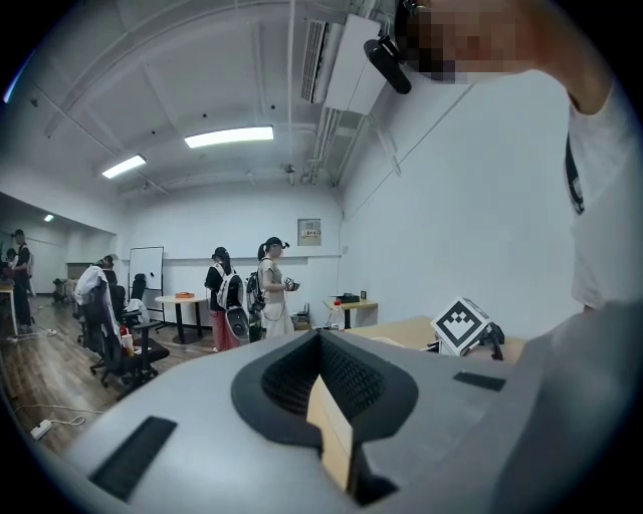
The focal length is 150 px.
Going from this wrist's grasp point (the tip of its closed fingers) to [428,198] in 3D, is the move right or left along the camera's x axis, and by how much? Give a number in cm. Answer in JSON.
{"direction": "right", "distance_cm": 84.0}

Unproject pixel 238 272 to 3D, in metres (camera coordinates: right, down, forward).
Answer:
(-1.611, 0.319, 2.773)

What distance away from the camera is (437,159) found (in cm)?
85.0

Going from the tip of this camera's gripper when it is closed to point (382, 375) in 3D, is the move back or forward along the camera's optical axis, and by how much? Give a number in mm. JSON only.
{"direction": "back", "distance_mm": 53}

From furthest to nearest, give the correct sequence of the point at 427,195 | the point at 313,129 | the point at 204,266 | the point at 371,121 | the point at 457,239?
the point at 204,266, the point at 313,129, the point at 371,121, the point at 427,195, the point at 457,239

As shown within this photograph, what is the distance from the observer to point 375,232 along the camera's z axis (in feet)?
6.137

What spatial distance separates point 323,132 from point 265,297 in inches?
94.14

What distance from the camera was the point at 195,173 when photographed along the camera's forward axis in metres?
2.333

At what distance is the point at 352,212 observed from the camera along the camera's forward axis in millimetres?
2609

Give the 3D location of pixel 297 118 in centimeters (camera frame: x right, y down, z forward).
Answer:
(-32.7, -199.5, 174.4)

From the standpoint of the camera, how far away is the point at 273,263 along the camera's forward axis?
1600 mm

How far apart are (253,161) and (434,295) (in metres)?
3.377

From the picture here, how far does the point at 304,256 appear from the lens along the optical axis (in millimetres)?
2960

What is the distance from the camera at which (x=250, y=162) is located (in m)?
2.502

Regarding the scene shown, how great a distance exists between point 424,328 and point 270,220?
292.2 cm

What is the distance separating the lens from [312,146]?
2300mm

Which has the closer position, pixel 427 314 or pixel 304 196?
pixel 427 314

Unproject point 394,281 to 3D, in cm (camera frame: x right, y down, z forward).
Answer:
(77.1, 26.4, 148.8)

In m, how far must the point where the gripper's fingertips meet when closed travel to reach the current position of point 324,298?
2.928

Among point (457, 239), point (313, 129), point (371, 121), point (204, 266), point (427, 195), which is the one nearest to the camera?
point (457, 239)

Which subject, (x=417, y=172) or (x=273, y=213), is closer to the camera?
(x=417, y=172)

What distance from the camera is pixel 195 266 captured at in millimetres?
2602

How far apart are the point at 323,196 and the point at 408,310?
2.704 meters

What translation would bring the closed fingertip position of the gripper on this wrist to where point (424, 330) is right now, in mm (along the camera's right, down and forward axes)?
(609, 390, 638)

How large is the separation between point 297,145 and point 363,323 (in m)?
3.138

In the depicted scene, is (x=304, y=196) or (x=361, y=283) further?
(x=304, y=196)

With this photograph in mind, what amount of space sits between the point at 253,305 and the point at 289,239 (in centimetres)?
167.5
